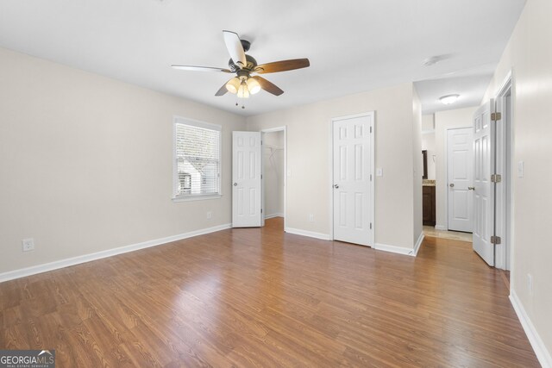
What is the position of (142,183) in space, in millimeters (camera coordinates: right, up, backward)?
(-2081, 13, -3584)

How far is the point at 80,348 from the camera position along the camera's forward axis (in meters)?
1.49

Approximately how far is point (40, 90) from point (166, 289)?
8.94 ft

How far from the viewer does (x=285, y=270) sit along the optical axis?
9.01 ft

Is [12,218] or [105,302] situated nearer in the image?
[105,302]

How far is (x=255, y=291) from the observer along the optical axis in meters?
2.23

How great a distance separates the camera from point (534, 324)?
1539 millimetres

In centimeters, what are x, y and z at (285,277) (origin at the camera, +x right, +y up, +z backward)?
(10, -104, -253)

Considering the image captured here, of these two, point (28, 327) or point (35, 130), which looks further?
point (35, 130)

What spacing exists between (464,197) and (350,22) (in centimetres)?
431

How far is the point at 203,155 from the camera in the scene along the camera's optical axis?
4.49 metres

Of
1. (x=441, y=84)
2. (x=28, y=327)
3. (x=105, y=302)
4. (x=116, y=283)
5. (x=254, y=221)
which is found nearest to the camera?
(x=28, y=327)

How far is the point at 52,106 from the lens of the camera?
9.01 ft

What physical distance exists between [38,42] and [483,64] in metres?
4.93

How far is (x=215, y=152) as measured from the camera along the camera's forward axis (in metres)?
4.70

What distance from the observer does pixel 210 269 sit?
2.78m

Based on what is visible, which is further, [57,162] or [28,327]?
[57,162]

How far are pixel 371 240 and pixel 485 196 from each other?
1.55 m

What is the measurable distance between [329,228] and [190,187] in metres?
2.66

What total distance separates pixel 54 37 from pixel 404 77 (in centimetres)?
404

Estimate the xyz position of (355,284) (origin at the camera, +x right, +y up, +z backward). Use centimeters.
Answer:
(83, -104, -238)

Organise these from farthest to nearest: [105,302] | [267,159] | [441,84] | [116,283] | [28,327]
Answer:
1. [267,159]
2. [441,84]
3. [116,283]
4. [105,302]
5. [28,327]

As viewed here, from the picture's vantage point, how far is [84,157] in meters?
2.99
